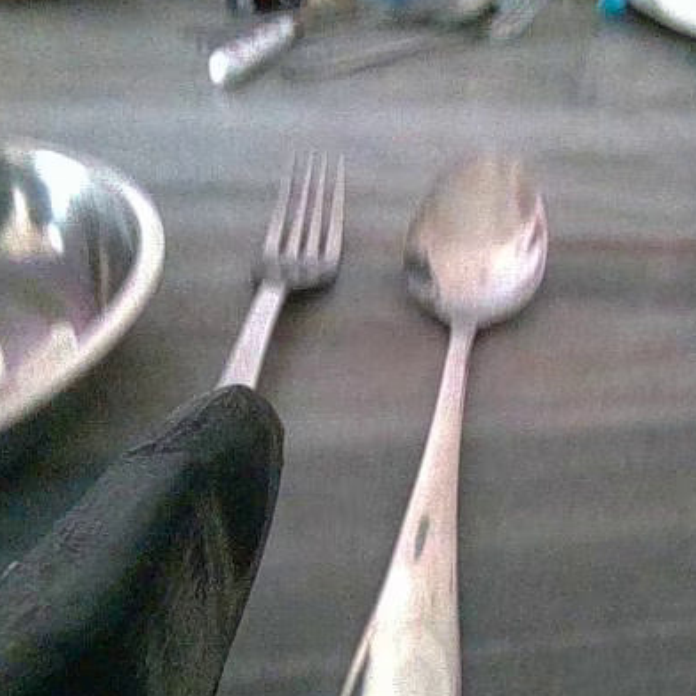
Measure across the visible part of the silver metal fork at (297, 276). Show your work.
Real span ≈ 2.0 cm
Edges: (254, 263), (327, 285)
Apparent span = √((327 − 254)² + (285 − 263)²) = 76 px
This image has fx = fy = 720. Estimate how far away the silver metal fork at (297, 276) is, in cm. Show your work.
Depth = focal length × real span ÷ apparent span = 720 × 2.0 ÷ 76 = 18.9 cm
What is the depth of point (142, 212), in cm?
15.9
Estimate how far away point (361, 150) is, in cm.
26.0
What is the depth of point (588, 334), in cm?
18.0
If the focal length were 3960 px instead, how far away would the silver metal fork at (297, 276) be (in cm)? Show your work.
Depth = focal length × real span ÷ apparent span = 3960 × 2.0 ÷ 76 = 104.2 cm
